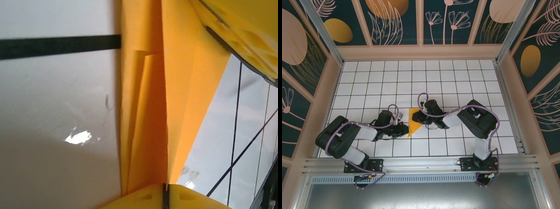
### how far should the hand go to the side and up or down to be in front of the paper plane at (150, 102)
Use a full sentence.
Lining the jaws up with the paper plane at (150, 102) requires a translation of 6 millimeters to the left and 38 millimeters up.

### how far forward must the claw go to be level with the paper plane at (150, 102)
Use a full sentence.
Measured along the approach axis, the fingertips are short of the paper plane at (150, 102) by 6 millimeters.

